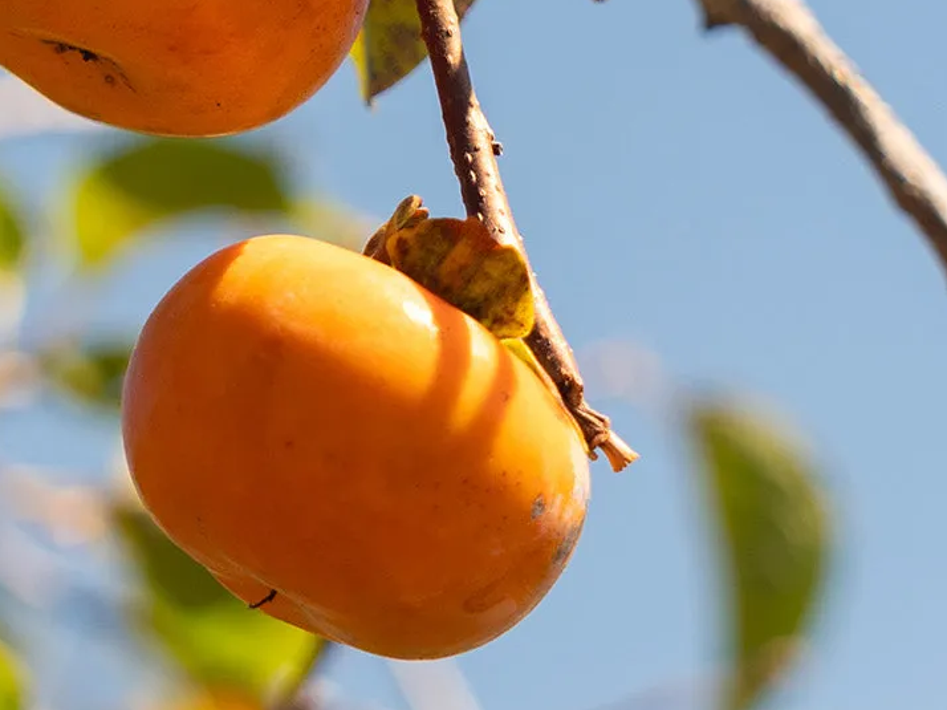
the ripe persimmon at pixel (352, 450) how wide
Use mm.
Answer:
Probably around 66 millimetres.
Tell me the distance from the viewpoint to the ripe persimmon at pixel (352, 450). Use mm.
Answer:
About 388 millimetres.
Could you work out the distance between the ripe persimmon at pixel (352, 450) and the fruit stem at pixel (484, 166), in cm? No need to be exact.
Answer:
They're about 4 centimetres apart.
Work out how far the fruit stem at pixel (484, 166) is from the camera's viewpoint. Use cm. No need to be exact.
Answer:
The depth is 40 centimetres.
